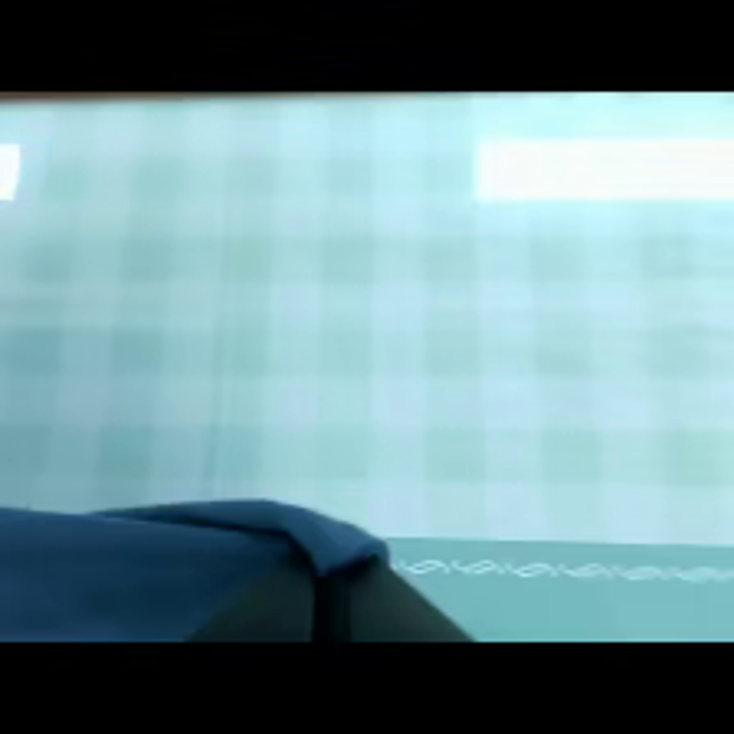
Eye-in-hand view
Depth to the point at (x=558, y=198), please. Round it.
Approximately 57 centimeters.
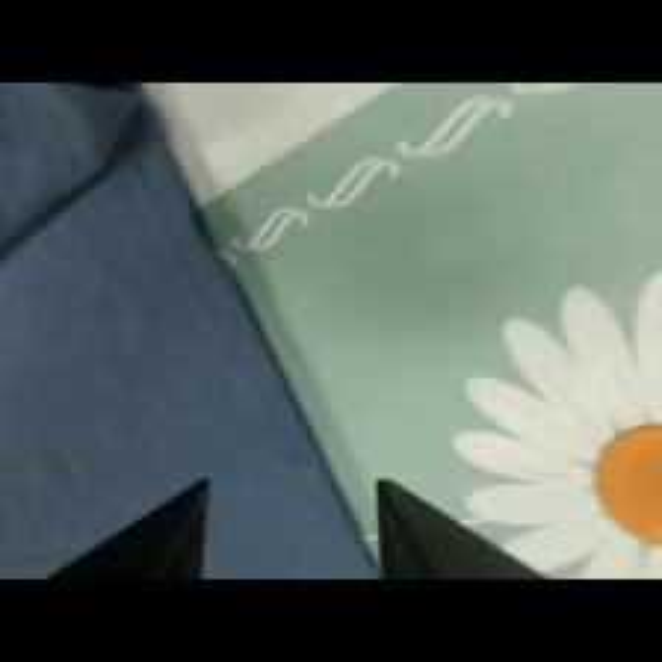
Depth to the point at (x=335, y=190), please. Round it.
Approximately 22 centimeters.
